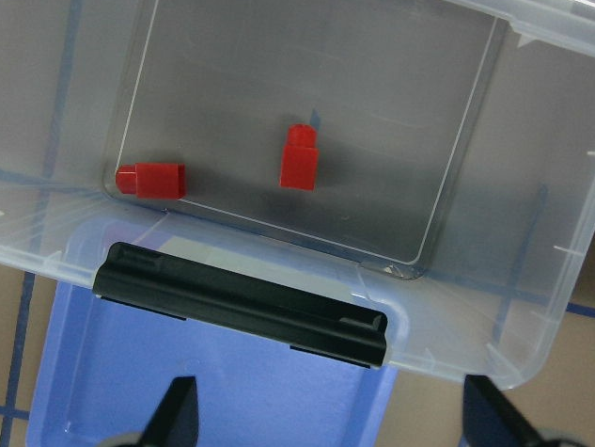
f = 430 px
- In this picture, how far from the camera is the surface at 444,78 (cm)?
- approximately 41.4 cm
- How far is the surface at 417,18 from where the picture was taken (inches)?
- approximately 15.9 in
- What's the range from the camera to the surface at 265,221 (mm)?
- approximately 426 mm
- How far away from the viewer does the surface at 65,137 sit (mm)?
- approximately 409 mm
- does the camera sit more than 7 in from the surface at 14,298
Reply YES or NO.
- YES
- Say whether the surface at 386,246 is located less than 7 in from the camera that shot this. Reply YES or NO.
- NO
